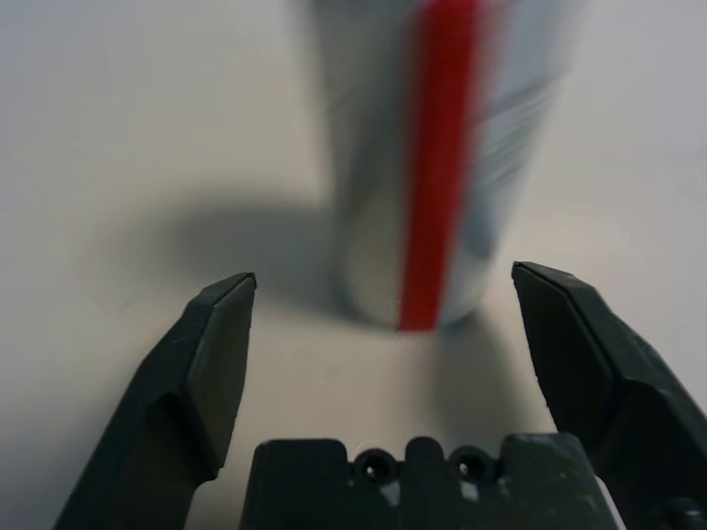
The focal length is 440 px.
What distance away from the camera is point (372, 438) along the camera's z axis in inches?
4.60

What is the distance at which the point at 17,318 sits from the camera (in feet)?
0.47

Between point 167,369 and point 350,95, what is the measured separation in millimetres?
61

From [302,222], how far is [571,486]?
5.07 inches

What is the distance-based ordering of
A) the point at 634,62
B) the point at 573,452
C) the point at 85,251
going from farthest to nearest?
1. the point at 634,62
2. the point at 85,251
3. the point at 573,452

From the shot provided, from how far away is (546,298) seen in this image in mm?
104

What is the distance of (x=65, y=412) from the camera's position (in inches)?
4.85

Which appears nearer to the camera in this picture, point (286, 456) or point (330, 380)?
point (286, 456)

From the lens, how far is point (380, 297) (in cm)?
12.5

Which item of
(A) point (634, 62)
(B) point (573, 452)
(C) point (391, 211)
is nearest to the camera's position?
(B) point (573, 452)

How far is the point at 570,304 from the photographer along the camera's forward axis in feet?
0.31

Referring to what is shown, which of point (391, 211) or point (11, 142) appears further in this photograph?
point (11, 142)

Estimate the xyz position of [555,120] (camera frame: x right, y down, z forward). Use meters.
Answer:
(0.093, -0.068, 0.203)

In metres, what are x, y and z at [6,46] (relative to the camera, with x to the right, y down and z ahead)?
(-0.224, -0.141, 0.276)

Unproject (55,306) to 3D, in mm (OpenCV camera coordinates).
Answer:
(-102, 13, 147)

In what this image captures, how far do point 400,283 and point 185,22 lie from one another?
0.894ft

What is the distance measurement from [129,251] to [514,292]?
139mm

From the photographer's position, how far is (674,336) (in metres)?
0.13

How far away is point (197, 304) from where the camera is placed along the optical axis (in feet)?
0.31

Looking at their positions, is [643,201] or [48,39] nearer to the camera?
[643,201]

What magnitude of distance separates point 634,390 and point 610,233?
0.335 feet

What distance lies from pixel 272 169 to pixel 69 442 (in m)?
0.12

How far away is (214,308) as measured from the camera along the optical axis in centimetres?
9.5
